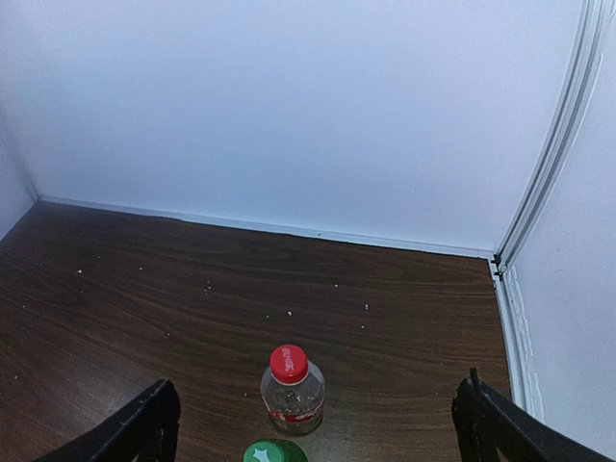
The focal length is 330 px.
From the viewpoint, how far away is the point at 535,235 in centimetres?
46.4

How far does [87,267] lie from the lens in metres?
0.52

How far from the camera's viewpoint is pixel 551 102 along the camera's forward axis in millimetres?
363

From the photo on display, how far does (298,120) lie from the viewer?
18.57 inches

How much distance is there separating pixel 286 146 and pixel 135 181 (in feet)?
1.14

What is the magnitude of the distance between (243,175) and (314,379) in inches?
15.11

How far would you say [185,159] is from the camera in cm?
55.3

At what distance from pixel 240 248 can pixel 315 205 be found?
15.0 cm

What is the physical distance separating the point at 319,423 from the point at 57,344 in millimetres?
425

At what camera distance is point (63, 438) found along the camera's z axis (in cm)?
28.5

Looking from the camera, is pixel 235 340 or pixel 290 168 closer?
pixel 235 340

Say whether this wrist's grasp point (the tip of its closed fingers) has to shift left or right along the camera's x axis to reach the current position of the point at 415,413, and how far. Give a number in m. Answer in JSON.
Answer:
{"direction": "right", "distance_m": 0.125}

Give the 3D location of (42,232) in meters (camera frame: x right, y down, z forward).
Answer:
(-0.637, 0.007, 0.589)

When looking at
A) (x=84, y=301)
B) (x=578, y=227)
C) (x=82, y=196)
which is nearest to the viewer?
(x=578, y=227)

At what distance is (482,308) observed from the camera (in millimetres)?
458

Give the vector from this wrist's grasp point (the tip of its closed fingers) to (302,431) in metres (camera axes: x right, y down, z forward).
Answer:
(-0.013, 0.172, 0.226)

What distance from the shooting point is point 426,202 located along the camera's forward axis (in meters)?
0.52

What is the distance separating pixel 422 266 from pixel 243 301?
0.29 meters

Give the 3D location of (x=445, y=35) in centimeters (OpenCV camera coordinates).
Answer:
(17.2, -25.2, 34.9)

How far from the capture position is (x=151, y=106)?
492 millimetres

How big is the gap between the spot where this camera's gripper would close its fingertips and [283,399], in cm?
19.7

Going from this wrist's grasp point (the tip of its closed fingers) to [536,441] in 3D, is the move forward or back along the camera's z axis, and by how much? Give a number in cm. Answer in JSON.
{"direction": "back", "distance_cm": 4.1}

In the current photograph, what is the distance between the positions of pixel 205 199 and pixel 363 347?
396 mm

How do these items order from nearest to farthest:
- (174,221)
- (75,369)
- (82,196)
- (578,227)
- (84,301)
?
(578,227), (75,369), (84,301), (174,221), (82,196)

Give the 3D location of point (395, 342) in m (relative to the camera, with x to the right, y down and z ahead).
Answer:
(0.114, 0.156, 0.424)

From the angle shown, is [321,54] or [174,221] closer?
[321,54]

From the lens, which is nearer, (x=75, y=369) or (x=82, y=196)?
(x=75, y=369)
